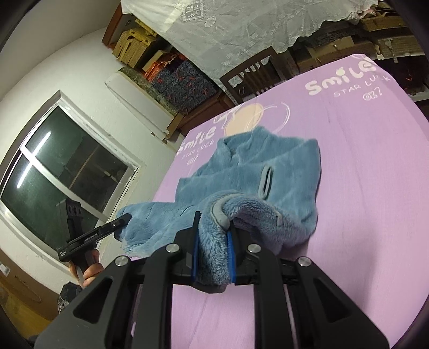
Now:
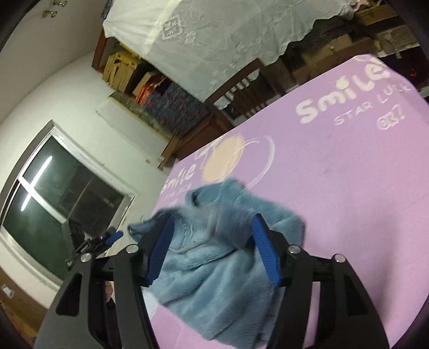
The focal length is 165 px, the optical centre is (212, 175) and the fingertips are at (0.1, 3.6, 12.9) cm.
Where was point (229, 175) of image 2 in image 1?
[255, 126]
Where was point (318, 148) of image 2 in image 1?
[322, 109]
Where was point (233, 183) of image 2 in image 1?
[263, 128]
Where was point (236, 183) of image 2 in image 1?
[264, 128]
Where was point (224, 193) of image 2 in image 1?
[256, 135]
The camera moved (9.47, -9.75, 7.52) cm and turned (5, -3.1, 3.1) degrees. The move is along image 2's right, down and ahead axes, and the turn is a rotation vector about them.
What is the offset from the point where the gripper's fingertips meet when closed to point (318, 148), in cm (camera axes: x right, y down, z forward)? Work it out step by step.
Match in image 1: (322, 109)
Lens distortion: too large to triangulate
Estimated depth: about 21.6 cm
Right of the camera: about 16.6 cm
Down from the camera: about -4.3 cm
Offset = (right, down, depth) - fingertips = (16.6, -4.3, 21.6) - (0.1, 3.6, 12.9) = (16.5, -7.9, 8.7) cm
Is that point where the fingertips would close? no
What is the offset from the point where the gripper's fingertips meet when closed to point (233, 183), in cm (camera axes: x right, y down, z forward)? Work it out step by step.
Match in image 1: (263, 128)
Lens distortion: too large to triangulate
Estimated depth: about 28.8 cm
Right of the camera: about 3.8 cm
Down from the camera: about 1.3 cm
Offset = (right, down, depth) - fingertips = (3.8, 1.3, 28.8) - (0.1, 3.6, 12.9) = (3.7, -2.3, 15.9) cm
Is that point where the fingertips would close? no
